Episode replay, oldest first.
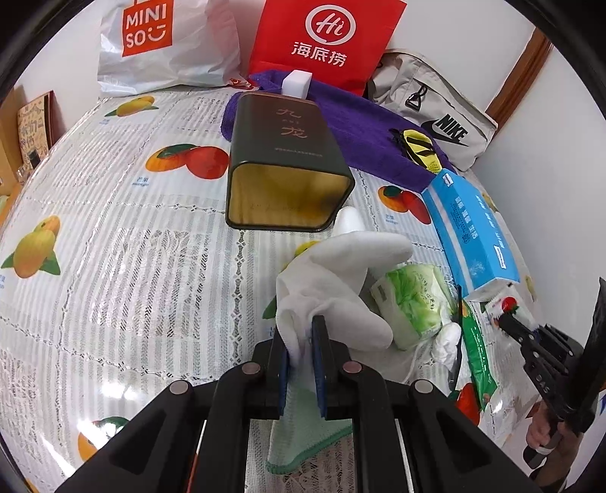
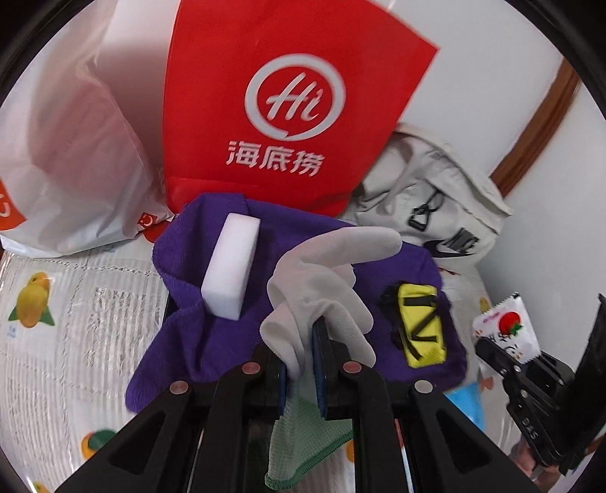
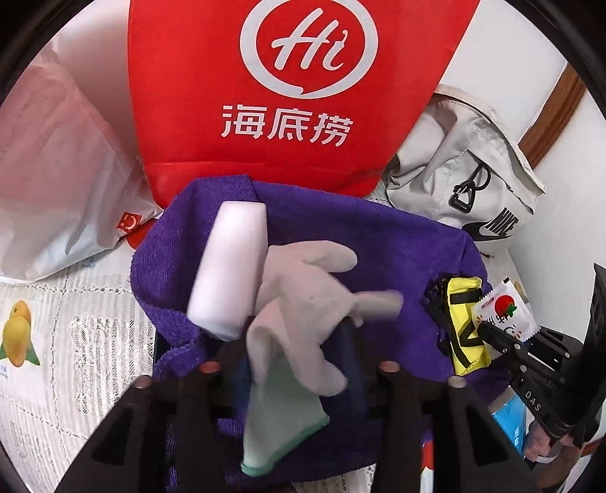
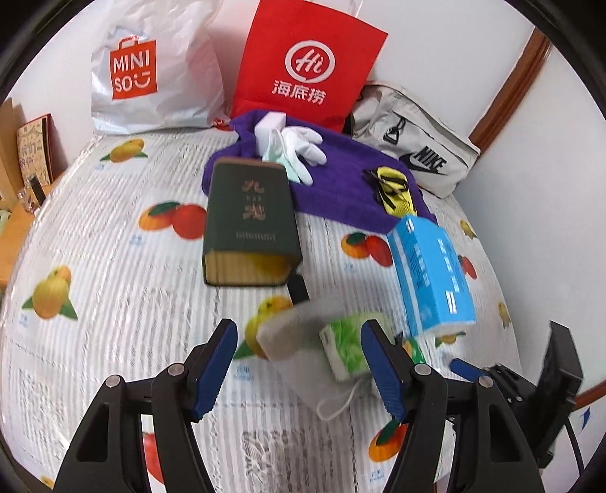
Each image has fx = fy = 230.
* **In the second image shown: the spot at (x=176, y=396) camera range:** 6cm.
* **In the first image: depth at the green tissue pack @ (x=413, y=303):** 15cm.
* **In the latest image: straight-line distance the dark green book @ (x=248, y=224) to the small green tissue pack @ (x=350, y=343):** 13cm.
